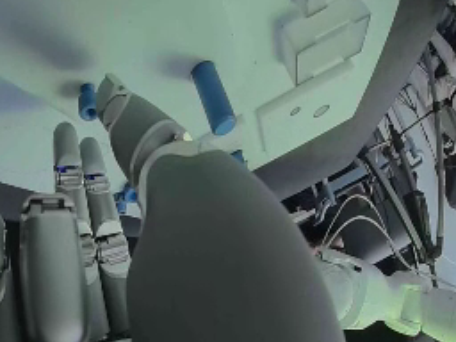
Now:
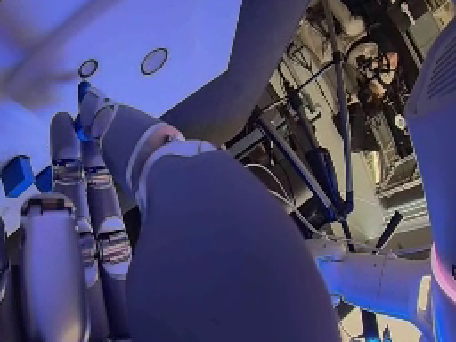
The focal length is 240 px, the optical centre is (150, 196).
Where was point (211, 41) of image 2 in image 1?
[347, 101]
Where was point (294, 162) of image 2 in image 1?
[394, 203]
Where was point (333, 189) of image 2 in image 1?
[425, 232]
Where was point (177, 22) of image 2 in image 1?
[336, 93]
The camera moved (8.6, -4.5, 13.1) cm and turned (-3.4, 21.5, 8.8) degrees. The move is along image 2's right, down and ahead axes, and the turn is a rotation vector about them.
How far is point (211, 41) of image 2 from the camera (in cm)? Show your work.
Match in image 1: (347, 101)
Lens distortion: too large to triangulate
Depth ≈ 18.5 cm
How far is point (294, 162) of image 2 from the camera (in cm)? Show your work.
Match in image 1: (394, 203)
Lens distortion: too large to triangulate
Depth ≈ 61.5 cm
